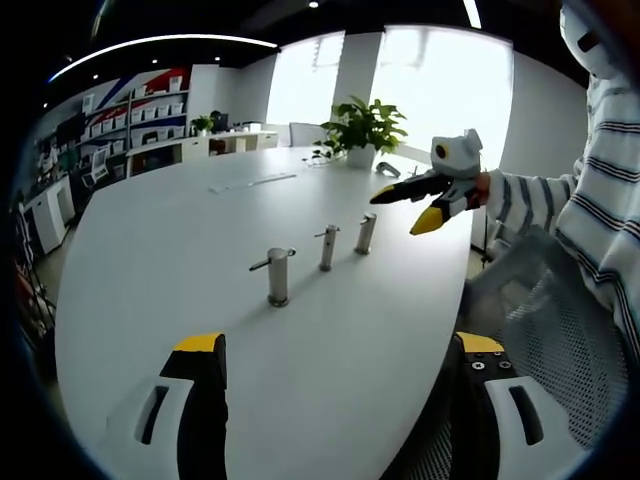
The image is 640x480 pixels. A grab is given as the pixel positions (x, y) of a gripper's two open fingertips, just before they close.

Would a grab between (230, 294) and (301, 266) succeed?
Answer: Yes

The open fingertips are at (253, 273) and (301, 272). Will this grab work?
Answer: Yes

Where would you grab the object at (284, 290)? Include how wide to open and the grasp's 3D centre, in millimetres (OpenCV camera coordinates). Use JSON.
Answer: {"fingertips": [[256, 274], [292, 287]], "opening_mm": 42, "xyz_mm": [-62, 36, 206]}

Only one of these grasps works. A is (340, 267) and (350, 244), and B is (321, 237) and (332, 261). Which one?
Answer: B

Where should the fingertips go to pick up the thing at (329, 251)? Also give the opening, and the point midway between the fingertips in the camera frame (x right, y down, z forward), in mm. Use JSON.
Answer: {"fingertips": [[322, 237], [335, 261]], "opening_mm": 56, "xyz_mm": [-10, 4, 274]}

